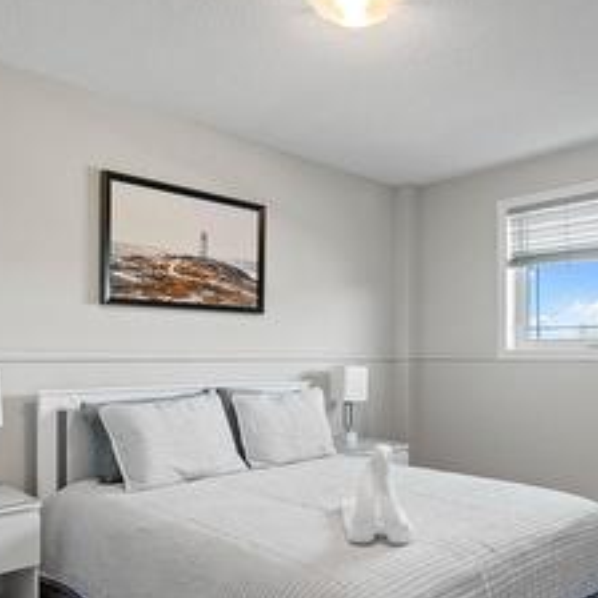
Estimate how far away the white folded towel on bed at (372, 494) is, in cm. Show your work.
Endpoints: (374, 445), (400, 545)
Actual size ≈ 33.2 cm
Size in pixels = √((400 - 374)² + (545 - 445)²) = 103 px
Focal length ≈ 600 px
Distance from the camera = focal length · actual size / size in pixels = 600 · 33.2 / 103 = 193.4 cm
